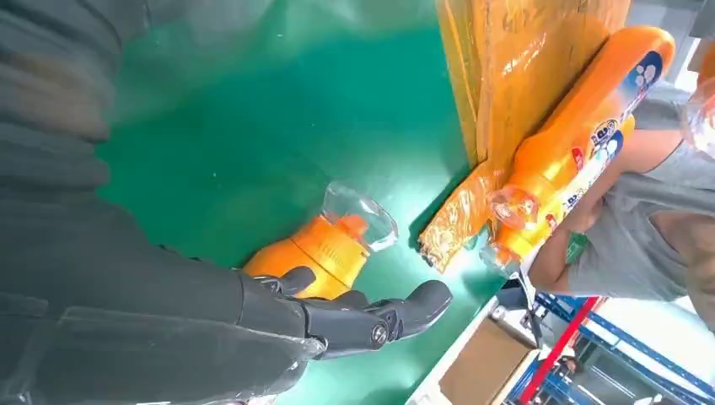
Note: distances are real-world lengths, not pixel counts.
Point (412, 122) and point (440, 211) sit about 14 centimeters from each other.
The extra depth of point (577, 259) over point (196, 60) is 68 centimeters.
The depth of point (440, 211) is 41 centimeters.
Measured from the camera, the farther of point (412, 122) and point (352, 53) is point (412, 122).
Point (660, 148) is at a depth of 60 centimeters.
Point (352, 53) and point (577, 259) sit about 84 centimeters from each other.
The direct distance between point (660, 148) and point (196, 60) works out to 72 centimeters.
